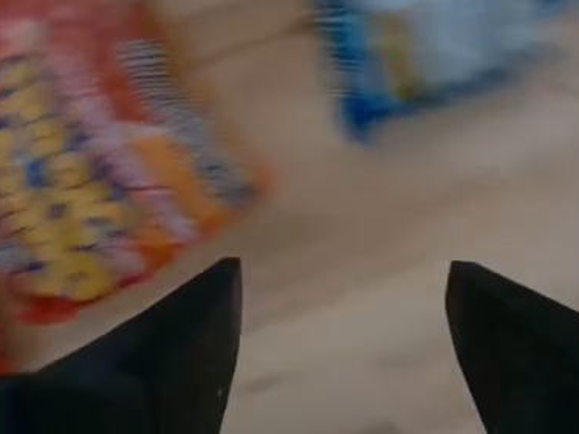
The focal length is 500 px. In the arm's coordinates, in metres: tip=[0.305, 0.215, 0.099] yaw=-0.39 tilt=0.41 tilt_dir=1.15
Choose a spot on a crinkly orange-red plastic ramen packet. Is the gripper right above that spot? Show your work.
Crinkly orange-red plastic ramen packet: at (90, 166)
Where the gripper would land: (326, 255)
Offset right in the image ≈ -0.083 m
Offset up in the image ≈ 0.033 m
Image right, in the arm's axes = (cos(yaw), sin(yaw)) = (cos(-0.39), sin(-0.39)) = (0.925, -0.380)
Image up, in the arm's axes = (-sin(yaw), cos(yaw)) = (0.380, 0.925)
Move = offset right · image right + offset up · image up = -0.083 · (0.925, -0.380) + 0.033 · (0.380, 0.925) = (-0.064, 0.062) m
Target = tip + move = (0.305, 0.215) + (-0.064, 0.062) = (0.241, 0.277) m
Length of the move = √((-0.064)² + 0.062²) = 0.089 m
Lined up (within 0.02 m)? 0.089 ≥ 0.02, so no
